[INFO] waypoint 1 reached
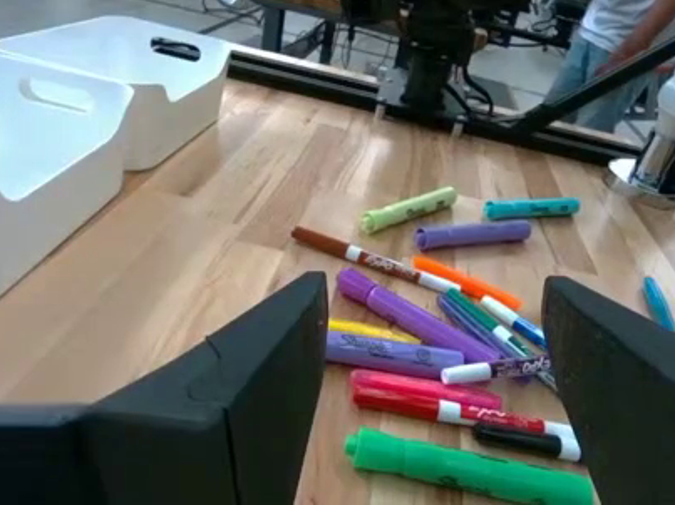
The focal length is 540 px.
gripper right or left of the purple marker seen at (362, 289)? Right.
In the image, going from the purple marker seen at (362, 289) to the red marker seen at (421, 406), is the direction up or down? Down.
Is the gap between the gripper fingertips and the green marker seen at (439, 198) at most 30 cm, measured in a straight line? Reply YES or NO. NO.
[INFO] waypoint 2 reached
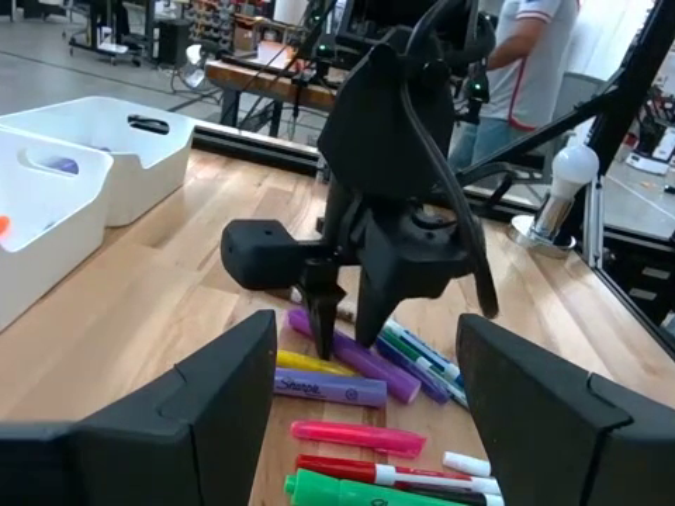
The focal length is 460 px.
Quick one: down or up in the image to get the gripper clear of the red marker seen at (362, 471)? Up.
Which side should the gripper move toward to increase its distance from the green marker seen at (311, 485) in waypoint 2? Right.
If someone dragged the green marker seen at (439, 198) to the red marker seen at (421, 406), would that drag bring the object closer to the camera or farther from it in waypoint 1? Closer.
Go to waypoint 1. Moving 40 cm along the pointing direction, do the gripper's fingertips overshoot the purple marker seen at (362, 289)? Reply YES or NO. YES.
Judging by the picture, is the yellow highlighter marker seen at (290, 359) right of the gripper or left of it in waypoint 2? Left.
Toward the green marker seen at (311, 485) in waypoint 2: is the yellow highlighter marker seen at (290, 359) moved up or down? Down.
